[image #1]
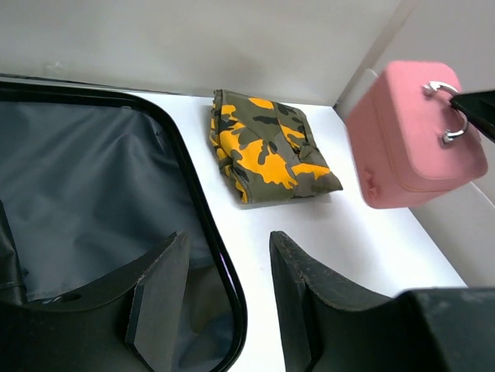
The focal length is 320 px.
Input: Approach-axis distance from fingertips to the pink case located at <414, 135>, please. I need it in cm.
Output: 25.1 centimetres
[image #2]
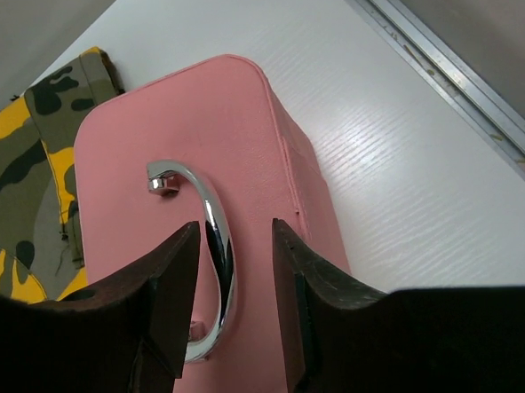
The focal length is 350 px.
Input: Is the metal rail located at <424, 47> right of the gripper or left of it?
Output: Right
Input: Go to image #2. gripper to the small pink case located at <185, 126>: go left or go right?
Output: Left
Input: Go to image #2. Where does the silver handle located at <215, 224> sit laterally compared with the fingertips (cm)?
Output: Left: 0.8 centimetres
